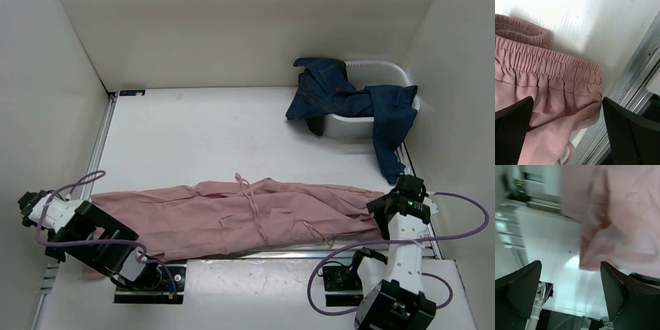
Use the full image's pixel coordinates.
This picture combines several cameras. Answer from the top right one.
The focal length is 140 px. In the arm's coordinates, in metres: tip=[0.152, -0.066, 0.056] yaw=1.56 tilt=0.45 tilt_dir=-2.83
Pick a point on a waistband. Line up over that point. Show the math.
Waistband: at (542, 62)
Going straight down, the gripper lands at: (570, 92)
Offset right in the image: about -0.030 m
Offset up in the image: about 0.038 m
Image right, in the arm's axes = (cos(yaw), sin(yaw)) = (cos(1.56), sin(1.56)) = (0.011, 1.000)
Image up, in the arm's axes = (-sin(yaw), cos(yaw)) = (-1.000, 0.011)
Move = offset right * image right + offset up * image up = -0.030 * (0.011, 1.000) + 0.038 * (-1.000, 0.011) = (-0.038, -0.030) m
New position = tip + move = (0.152, -0.066) + (-0.038, -0.030) = (0.114, -0.096) m
Length of the move = sqrt((-0.038)^2 + (-0.030)^2) = 0.048 m
Lined up to begin with (within 0.02 m)? 0.048 >= 0.02, so no
